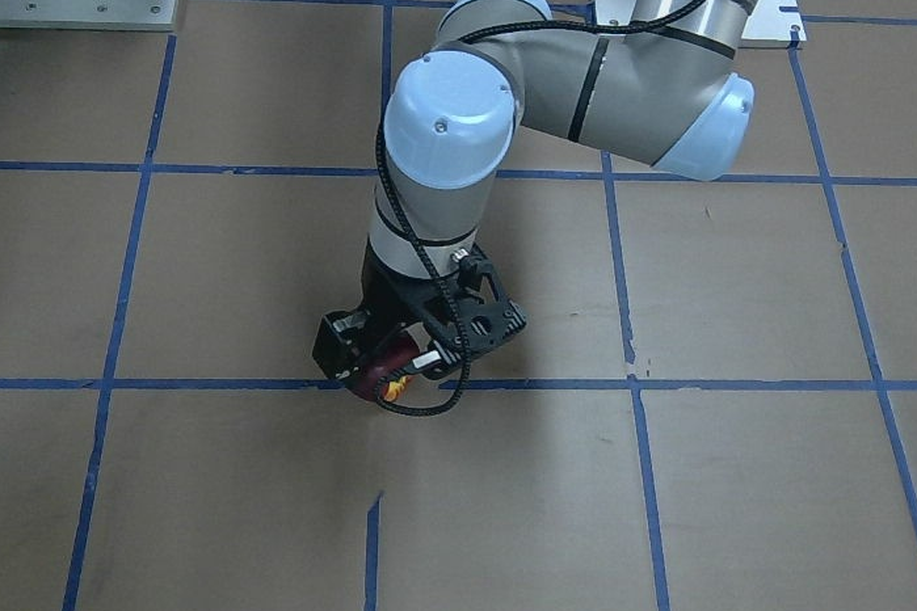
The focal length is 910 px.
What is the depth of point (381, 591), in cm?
76.2
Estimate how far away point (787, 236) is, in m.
0.95
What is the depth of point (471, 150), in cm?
53.9
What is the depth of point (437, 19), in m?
1.09
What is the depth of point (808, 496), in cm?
82.3
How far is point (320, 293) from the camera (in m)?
0.90
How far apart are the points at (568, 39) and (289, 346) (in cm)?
41.5
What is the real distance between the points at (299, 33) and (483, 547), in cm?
60.9
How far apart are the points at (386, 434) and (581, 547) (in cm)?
19.8
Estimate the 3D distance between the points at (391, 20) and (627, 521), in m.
0.62
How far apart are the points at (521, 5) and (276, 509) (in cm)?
47.1
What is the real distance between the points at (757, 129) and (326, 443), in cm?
58.8
